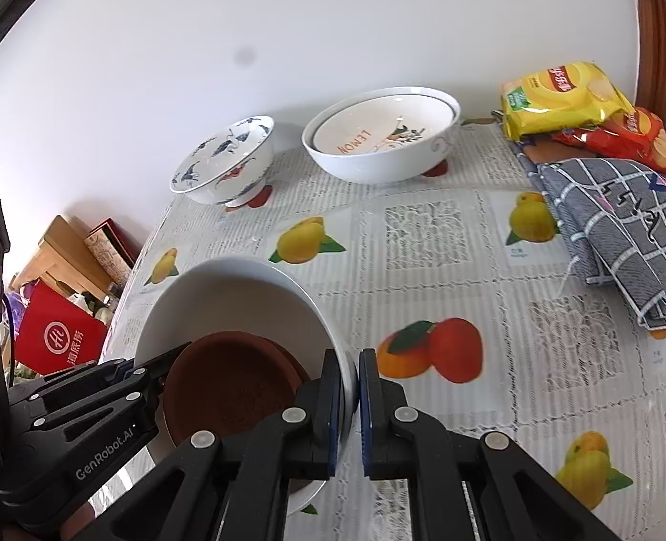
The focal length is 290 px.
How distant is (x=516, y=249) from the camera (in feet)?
0.758

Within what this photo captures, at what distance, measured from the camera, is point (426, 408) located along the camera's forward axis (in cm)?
18.5

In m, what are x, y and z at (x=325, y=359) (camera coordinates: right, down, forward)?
(-0.003, 0.033, 0.104)

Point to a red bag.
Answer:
(57,335)

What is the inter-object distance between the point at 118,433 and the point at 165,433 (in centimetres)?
4.8

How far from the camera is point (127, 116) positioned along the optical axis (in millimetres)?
425

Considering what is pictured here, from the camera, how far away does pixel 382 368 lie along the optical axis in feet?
0.703

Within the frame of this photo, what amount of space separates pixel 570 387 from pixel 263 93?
0.539m

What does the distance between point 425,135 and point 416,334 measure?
272 millimetres

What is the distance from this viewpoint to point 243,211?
0.408m

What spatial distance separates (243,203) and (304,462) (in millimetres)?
409

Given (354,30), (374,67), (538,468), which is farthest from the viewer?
(374,67)

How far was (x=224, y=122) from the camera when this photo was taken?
452 mm

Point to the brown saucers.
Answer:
(234, 387)

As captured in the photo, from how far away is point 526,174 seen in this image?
0.913 feet

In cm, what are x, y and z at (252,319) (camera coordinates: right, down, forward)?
(-4.3, 2.6, 15.0)

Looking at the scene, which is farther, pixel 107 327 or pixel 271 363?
pixel 107 327

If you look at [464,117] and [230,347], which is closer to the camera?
[230,347]

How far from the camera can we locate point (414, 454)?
0.203 ft
